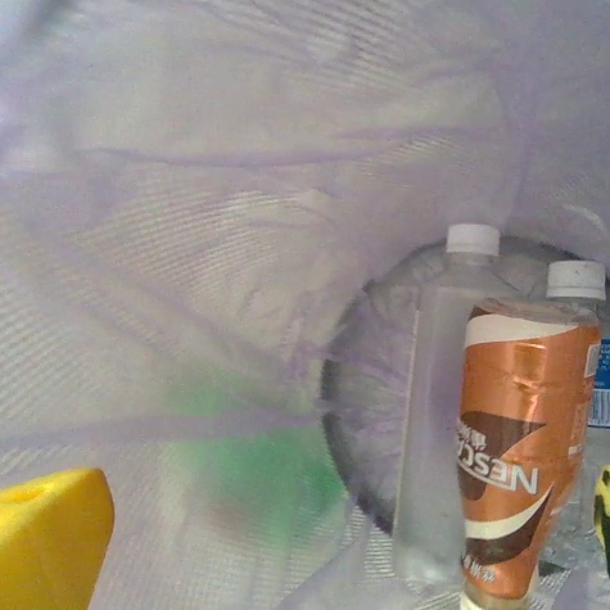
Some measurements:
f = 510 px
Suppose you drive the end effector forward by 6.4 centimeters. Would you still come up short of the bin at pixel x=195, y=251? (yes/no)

Yes

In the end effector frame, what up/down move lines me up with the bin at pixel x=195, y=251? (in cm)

0.8 up

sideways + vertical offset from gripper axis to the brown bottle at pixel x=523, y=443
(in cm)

7.4 right, 7.5 down

